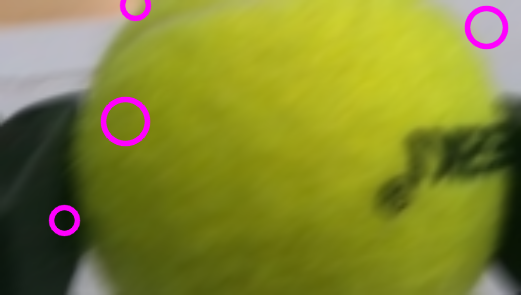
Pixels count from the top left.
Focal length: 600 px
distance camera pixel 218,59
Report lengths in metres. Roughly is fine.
0.08 metres.

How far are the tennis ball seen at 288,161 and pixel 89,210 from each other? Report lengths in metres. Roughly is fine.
0.03 metres.

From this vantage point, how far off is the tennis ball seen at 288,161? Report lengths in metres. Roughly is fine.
0.08 metres.

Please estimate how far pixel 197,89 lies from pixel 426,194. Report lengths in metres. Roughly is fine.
0.03 metres.

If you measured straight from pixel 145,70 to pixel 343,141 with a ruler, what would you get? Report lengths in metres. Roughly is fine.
0.03 metres.

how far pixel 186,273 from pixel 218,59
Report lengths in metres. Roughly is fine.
0.03 metres.

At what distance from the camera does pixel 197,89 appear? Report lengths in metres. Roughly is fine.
0.08 metres.

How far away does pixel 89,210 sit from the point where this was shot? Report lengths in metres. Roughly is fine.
0.09 metres.

